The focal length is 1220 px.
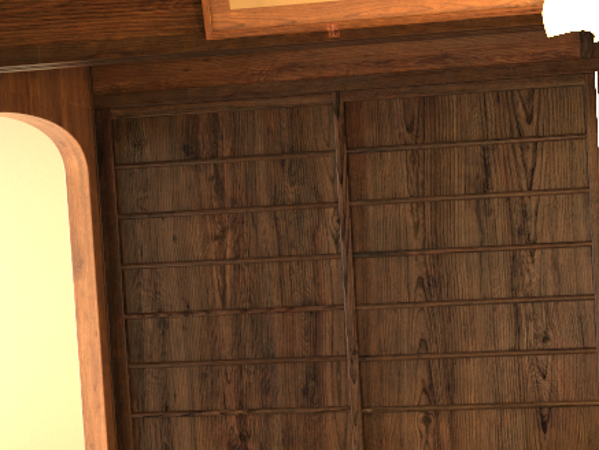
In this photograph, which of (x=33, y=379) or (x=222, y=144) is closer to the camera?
(x=222, y=144)

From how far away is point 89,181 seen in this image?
469 centimetres

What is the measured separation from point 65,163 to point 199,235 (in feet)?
1.83

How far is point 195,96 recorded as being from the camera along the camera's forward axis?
464 cm

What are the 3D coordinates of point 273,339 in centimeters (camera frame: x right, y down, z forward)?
(-10, 44, 465)

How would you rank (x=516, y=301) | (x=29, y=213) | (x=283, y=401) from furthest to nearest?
(x=29, y=213), (x=283, y=401), (x=516, y=301)

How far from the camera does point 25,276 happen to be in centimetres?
806

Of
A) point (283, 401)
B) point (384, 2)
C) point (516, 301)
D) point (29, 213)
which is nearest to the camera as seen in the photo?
point (384, 2)

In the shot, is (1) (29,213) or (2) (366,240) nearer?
(2) (366,240)

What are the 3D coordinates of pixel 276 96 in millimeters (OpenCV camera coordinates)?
(-82, -477, 4612)

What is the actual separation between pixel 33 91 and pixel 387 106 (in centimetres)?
123

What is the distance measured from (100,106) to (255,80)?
2.00 feet

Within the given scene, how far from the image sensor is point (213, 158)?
15.4ft

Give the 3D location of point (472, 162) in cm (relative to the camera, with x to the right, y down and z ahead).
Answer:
(63, -23, 439)

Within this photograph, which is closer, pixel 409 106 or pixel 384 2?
pixel 384 2

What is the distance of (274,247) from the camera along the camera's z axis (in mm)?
4639

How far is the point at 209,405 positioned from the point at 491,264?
123 centimetres

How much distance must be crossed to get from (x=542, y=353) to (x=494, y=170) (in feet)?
2.24

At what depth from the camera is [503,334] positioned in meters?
4.36

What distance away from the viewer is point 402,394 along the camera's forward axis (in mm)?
4467

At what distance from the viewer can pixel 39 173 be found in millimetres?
8031

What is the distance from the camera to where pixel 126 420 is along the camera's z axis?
4.79m

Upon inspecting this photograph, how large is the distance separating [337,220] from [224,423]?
901 mm
